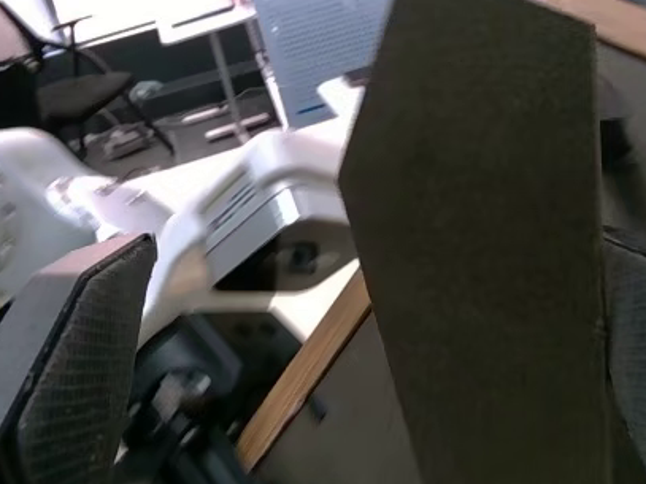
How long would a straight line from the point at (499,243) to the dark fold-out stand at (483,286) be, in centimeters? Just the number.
0.9
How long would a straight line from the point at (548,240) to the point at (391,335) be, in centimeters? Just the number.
3.6
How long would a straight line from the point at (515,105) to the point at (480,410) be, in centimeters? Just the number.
5.3
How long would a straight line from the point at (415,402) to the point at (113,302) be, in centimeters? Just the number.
6.1
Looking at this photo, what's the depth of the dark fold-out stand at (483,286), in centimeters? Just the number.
10.1
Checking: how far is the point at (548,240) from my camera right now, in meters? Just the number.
0.091
